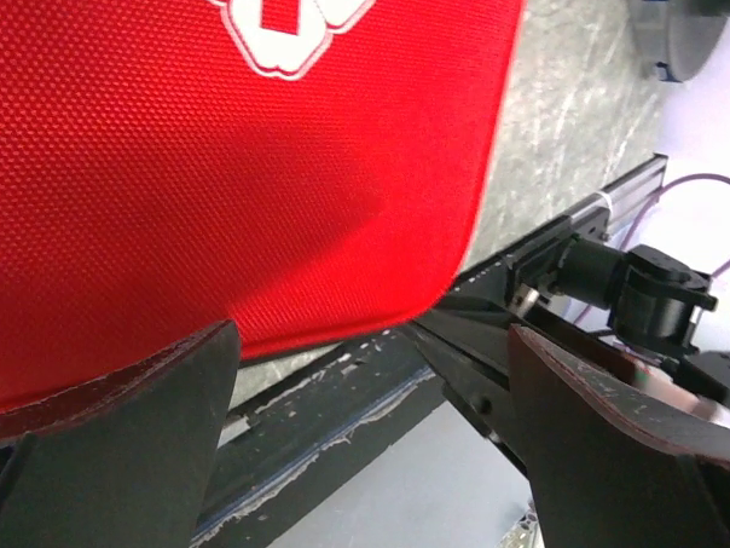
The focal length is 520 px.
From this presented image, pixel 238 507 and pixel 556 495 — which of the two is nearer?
pixel 556 495

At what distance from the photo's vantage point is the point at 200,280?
0.482 ft

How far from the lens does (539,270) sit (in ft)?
1.672

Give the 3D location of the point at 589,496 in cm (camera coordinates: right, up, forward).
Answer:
(3.8, -3.7, 8.5)

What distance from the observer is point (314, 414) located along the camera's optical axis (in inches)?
14.17

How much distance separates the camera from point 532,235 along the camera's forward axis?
0.511 meters

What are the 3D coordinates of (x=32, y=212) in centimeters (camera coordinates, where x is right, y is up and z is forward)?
(-7.1, 1.3, 11.5)

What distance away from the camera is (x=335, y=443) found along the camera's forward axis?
1.241ft

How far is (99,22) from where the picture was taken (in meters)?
0.110

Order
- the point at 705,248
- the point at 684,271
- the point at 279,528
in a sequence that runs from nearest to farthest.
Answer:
the point at 279,528, the point at 684,271, the point at 705,248

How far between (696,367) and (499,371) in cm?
14.8

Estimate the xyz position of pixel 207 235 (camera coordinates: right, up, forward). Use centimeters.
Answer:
(-4.2, 1.0, 14.3)

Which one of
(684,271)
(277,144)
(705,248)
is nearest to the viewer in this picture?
(277,144)

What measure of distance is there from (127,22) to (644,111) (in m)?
0.626

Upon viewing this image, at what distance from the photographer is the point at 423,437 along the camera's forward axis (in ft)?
1.562

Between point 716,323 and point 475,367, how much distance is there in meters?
0.315

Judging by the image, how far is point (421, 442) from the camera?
477 millimetres

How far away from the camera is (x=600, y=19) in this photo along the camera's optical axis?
45.0cm

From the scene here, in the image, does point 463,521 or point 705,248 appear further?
point 705,248

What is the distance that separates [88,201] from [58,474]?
68 millimetres

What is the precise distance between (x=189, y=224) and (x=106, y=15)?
5.0 cm

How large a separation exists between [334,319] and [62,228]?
3.89 inches

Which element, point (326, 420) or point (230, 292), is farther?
point (326, 420)
